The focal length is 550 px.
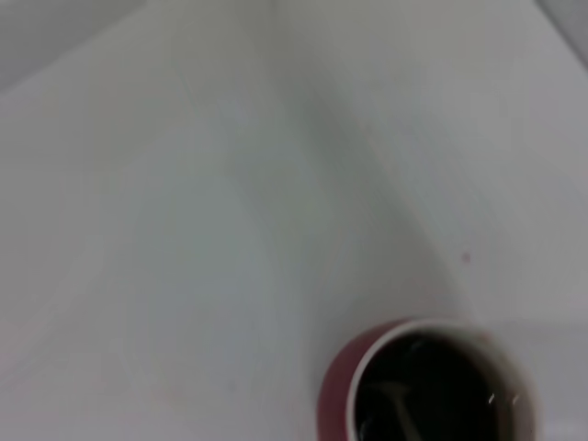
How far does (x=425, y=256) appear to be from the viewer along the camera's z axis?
33.6cm

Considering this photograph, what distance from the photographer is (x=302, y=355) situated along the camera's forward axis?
31.2 centimetres

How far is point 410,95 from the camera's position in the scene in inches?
14.61

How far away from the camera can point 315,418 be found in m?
0.301

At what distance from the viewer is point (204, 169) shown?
344mm

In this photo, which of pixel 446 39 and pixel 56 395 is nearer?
pixel 56 395

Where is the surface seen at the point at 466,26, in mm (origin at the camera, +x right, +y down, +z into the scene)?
(116, -137, 391)

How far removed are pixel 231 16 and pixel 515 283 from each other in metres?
0.254

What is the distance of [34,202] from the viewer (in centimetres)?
33.1

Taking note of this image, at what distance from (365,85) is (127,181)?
0.543ft

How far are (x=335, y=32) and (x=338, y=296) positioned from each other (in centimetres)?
18.3

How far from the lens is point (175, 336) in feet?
1.018

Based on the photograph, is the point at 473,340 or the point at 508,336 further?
the point at 508,336

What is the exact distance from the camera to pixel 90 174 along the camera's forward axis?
1.112ft

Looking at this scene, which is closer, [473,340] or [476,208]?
[473,340]

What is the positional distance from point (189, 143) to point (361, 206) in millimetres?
114

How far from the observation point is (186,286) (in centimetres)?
32.0

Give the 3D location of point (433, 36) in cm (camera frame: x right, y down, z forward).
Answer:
(9.2, -12.8, 38.7)

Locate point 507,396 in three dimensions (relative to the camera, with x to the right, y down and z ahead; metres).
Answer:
(0.092, 0.077, 0.248)

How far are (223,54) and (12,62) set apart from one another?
13.5 centimetres

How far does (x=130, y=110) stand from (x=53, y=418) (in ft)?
0.606
